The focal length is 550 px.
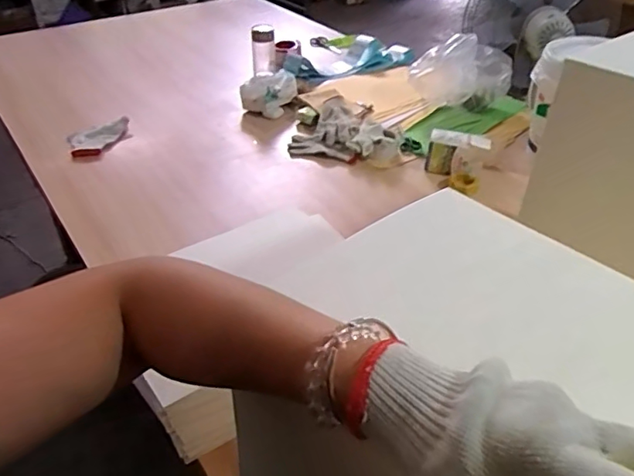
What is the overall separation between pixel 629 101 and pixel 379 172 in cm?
80.9

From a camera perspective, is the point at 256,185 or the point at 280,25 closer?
the point at 256,185

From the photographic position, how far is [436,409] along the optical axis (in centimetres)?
25.6

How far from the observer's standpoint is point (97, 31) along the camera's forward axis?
78.58 inches

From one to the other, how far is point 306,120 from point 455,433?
4.142 ft

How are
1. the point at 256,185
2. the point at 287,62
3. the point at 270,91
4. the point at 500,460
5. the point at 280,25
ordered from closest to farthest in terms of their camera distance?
the point at 500,460, the point at 256,185, the point at 270,91, the point at 287,62, the point at 280,25

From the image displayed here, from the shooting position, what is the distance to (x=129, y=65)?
1.737 metres

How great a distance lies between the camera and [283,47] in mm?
1742

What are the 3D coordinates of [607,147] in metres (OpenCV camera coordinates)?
(0.275, -0.086, 0.517)

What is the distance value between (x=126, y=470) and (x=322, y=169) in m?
0.952

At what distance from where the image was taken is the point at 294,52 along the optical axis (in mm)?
1683

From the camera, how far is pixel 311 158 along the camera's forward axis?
1301 millimetres

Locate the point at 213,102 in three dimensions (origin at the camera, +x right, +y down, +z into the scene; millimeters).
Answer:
(-287, -377, 1517)

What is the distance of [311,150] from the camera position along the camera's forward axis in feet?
4.321

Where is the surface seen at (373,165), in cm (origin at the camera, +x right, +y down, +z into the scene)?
(13.5, -17.2, 129.9)

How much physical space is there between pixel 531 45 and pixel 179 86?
38.95 inches

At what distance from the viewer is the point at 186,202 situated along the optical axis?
1308mm

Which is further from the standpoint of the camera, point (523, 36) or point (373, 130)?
point (523, 36)

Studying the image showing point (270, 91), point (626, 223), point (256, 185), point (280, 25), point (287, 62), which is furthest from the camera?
point (280, 25)

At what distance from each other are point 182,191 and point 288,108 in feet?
1.249

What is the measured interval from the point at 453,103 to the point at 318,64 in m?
0.580

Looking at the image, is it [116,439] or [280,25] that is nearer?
[116,439]

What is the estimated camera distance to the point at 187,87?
5.119 ft
